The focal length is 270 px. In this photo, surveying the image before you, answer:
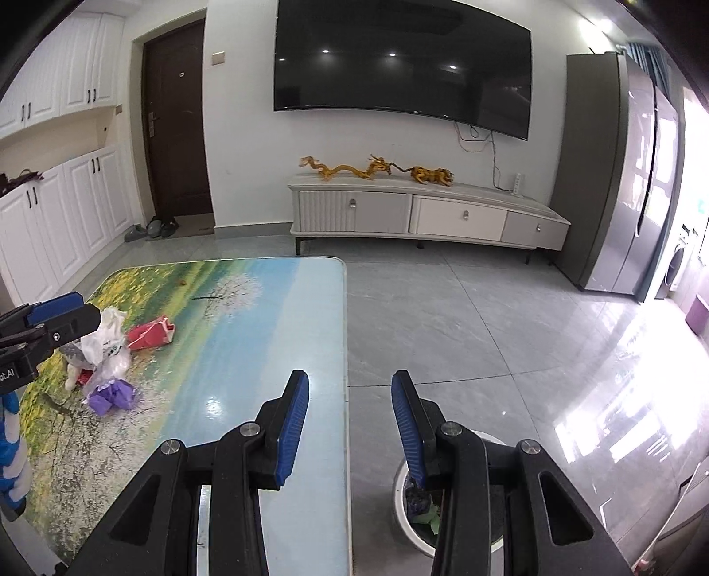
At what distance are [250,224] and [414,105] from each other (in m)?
1.273

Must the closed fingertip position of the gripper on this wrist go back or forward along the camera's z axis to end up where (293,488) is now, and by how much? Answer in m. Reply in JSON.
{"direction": "forward", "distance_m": 0.068}

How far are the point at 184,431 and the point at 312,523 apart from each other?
6.34 inches

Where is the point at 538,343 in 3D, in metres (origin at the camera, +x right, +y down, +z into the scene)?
(0.839, 0.152, 1.001)

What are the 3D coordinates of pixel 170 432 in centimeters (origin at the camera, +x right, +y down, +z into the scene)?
(-19.2, 13.2, 22.3)

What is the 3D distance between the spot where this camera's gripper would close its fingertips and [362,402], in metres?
0.702

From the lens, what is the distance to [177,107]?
151.9 cm

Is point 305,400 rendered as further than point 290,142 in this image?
No

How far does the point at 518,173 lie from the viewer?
4.769 ft

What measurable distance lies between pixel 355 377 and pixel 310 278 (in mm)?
496

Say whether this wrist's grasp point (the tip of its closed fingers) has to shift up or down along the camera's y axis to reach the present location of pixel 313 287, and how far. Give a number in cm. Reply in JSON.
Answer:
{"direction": "up", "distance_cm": 7.0}

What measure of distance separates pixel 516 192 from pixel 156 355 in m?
2.048

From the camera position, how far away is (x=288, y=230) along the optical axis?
5.628 feet

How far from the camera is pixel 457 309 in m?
1.165

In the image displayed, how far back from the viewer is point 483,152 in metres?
1.389

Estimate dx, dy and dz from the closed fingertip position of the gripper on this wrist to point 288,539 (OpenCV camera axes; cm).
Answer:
(-5.2, 15.1, 2.9)

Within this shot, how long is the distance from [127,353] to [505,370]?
108.7cm

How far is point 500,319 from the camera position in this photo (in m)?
1.118

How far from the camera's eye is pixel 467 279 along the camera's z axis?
53.84 inches

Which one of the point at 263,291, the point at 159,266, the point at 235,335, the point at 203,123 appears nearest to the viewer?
the point at 235,335

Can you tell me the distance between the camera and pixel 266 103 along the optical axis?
1.186m

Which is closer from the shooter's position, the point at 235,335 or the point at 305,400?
the point at 305,400

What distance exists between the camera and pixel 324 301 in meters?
0.407

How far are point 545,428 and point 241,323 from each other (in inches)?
37.33

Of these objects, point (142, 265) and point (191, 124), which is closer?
point (142, 265)

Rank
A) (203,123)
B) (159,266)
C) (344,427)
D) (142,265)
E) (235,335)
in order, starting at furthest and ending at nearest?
(142,265) > (203,123) > (159,266) > (235,335) > (344,427)

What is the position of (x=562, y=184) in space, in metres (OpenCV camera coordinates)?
(1.548, -0.903, 1.379)
